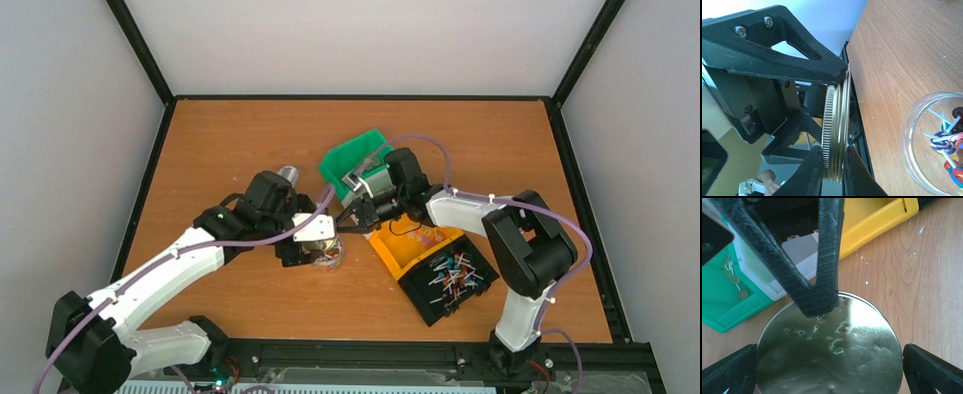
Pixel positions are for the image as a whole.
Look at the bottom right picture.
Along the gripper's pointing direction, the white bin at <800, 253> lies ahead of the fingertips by 217 mm.
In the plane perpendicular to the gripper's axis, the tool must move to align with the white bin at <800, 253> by 57 mm to the left and 22 mm up.
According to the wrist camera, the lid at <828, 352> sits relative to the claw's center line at 8 mm up.
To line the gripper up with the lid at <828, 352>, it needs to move 2 mm to the left.
